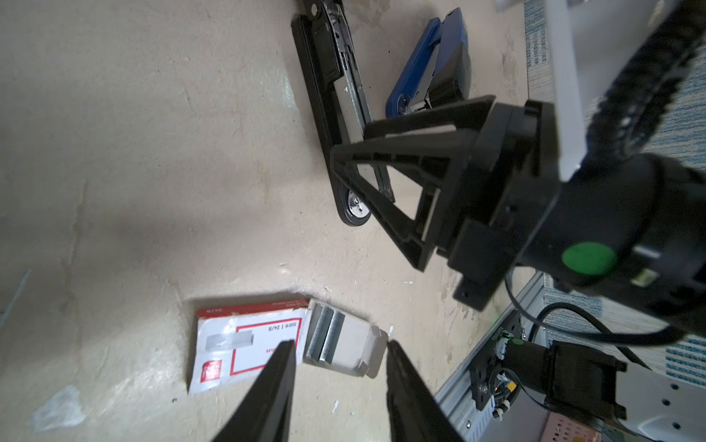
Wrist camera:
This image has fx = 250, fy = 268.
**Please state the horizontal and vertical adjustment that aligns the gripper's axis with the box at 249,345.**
2.1 inches to the left / 1.7 inches down

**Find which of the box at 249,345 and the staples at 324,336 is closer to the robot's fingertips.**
The box

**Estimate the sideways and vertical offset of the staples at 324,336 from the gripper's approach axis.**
0.4 inches to the left / 3.0 inches down

